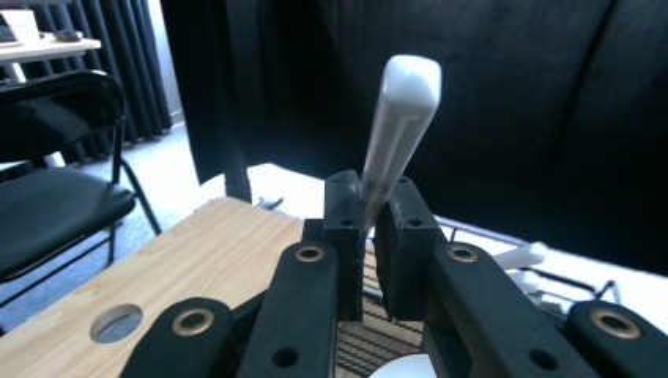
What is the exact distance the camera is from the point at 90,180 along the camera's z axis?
0.967 m

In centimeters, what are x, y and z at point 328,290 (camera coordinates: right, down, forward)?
(-0.1, 1.9, 6.3)

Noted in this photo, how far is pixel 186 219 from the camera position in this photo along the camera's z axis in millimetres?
519

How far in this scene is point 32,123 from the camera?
67.4cm

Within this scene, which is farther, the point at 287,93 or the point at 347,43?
the point at 287,93

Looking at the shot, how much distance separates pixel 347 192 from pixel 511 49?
3.610ft

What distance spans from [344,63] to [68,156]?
1638 millimetres

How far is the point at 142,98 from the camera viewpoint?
2.103 metres

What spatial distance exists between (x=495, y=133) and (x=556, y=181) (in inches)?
9.41

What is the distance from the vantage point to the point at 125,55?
192.2cm

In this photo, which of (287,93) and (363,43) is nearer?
(363,43)

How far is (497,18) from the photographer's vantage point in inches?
38.18

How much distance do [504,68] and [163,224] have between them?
1437 millimetres

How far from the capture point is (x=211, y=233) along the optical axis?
0.493 m

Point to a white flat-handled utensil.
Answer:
[397, 134]

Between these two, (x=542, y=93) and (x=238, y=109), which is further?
(x=238, y=109)

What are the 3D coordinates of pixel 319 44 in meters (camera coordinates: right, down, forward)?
(-0.054, -0.523, 1.233)

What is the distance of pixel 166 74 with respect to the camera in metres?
2.295
